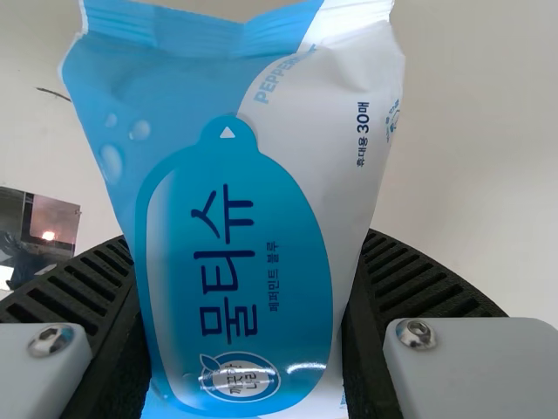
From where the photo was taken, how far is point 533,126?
195mm

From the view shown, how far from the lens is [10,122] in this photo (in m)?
0.181

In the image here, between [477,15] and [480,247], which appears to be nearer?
[477,15]

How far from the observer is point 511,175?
0.199 metres

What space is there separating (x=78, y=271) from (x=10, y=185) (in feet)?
0.478

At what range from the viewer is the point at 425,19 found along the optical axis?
0.597 feet

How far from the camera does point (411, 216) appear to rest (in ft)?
0.657

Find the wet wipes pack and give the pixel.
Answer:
(240, 219)

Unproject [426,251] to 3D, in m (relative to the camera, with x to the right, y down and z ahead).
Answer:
(0.088, 0.026, 0.205)

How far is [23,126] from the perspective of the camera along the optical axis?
0.182 meters

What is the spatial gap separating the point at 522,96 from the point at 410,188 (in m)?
0.081

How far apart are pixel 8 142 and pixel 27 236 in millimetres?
53

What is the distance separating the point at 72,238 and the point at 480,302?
20.2cm

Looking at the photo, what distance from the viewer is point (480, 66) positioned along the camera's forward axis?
0.616ft

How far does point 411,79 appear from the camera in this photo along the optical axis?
18.7 cm

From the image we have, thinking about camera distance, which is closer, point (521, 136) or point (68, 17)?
point (68, 17)

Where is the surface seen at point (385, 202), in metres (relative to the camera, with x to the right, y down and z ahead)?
(0.061, -0.004, 0.198)
